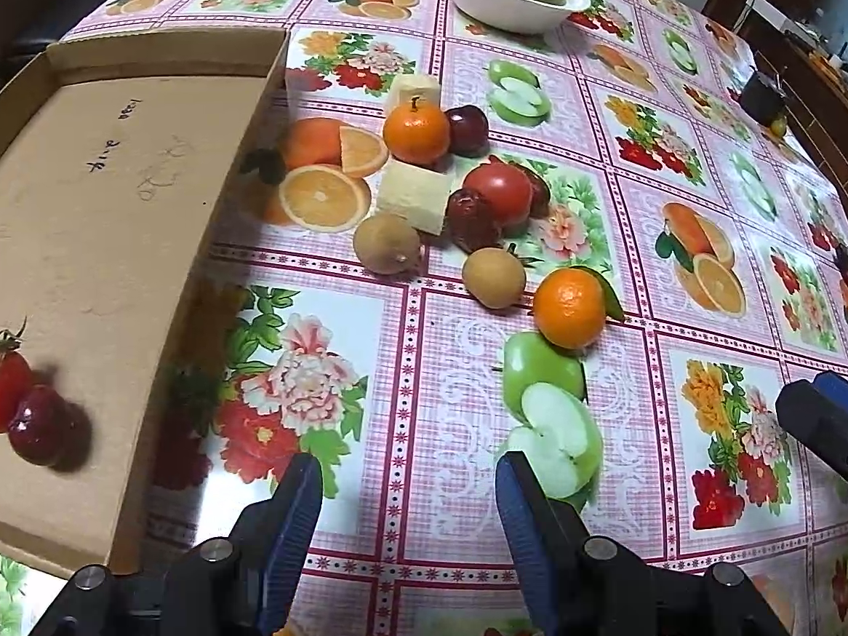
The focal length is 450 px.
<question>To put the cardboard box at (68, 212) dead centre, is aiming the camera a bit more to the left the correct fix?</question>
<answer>Yes.</answer>
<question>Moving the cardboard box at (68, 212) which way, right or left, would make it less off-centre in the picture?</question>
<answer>Right.</answer>
